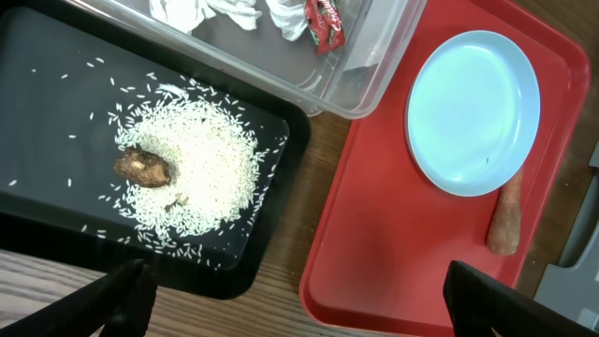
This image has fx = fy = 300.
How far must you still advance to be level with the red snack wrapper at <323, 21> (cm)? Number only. 22.2
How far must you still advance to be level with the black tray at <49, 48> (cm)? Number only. 19.0
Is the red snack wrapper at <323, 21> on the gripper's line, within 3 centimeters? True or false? False.
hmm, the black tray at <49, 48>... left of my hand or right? left
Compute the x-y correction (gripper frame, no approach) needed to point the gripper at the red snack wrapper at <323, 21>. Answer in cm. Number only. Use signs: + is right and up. 2.1, 7.1
